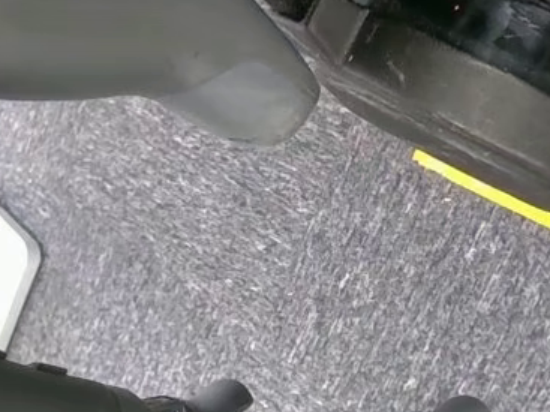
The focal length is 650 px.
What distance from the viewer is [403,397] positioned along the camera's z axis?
0.715m

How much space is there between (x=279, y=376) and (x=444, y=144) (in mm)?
699

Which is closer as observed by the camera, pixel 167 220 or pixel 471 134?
pixel 471 134

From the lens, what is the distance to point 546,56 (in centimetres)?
14.8

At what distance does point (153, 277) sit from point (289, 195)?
270 mm

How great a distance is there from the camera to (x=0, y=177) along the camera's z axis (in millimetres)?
1240

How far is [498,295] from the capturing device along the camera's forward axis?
26.16 inches

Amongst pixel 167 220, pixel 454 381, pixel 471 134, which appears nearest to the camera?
pixel 471 134

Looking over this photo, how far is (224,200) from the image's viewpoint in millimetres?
907

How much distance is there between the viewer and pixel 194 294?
3.022ft

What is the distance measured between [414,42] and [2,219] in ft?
3.773

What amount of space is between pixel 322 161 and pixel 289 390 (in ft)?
0.962

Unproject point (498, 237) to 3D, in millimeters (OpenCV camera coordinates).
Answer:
(238, 34, 672)

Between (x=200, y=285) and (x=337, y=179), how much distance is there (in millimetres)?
262

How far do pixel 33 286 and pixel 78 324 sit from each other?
138 mm

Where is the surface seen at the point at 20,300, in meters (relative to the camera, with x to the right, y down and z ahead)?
(-0.445, 0.168, 1.149)

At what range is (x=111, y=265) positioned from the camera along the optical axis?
1.032m

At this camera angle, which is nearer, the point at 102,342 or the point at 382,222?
the point at 382,222

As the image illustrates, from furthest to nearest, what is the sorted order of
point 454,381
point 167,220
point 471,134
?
1. point 167,220
2. point 454,381
3. point 471,134

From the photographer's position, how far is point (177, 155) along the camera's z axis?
97.1cm

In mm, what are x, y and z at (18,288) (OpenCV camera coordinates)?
(-442, 145, 1136)

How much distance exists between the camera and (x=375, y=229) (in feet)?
2.491
